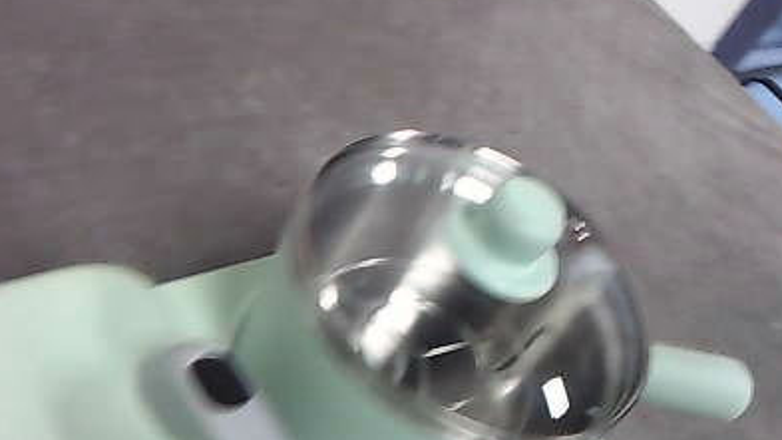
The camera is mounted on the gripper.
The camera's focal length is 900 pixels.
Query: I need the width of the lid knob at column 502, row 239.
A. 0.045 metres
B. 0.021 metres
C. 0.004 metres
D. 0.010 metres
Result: A
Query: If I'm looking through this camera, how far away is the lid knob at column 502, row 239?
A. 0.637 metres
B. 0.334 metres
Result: B
